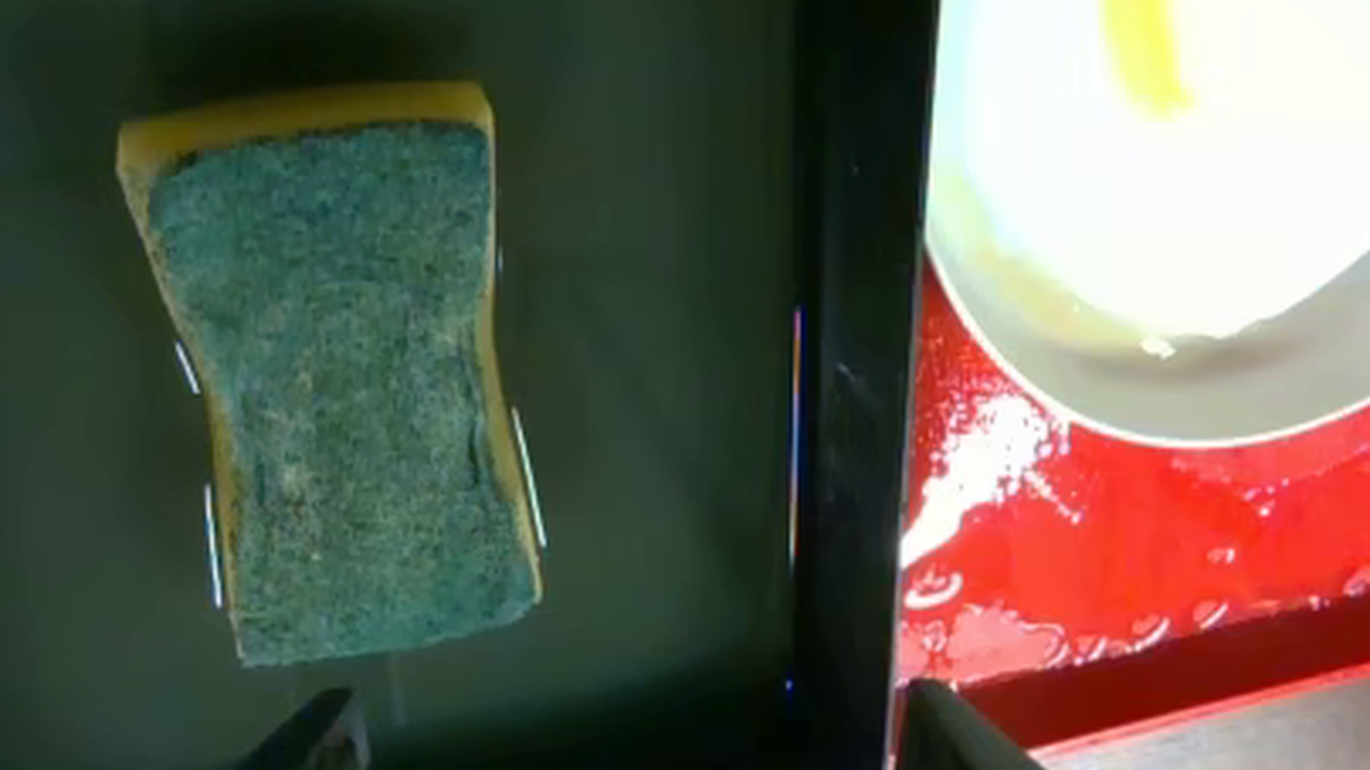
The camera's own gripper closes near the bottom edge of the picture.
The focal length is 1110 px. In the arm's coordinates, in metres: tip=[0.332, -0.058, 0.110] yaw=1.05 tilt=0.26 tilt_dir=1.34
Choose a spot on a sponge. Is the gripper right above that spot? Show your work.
Sponge: pixel (350, 388)
Spot straight below the gripper: (490, 348)
Error right in the picture ≈ -0.023 m
Error up in the picture ≈ -0.004 m
Picture right, in the arm's axes = (cos(yaw), sin(yaw)) = (cos(1.05), sin(1.05)) = (0.498, 0.867)
Picture up, in the arm's axes = (-sin(yaw), cos(yaw)) = (-0.867, 0.498)
Move = error right · picture right + error up · picture up = -0.023 · (0.498, 0.867) + (-0.004) · (-0.867, 0.498) = (-0.008, -0.022) m
New position = tip + move = (0.332, -0.058) + (-0.008, -0.022) = (0.324, -0.080) m
Length of the move = √((-0.008)² + (-0.022)²) = 0.023 m
Lined up (within 0.02 m)? 0.023 ≥ 0.02, so no
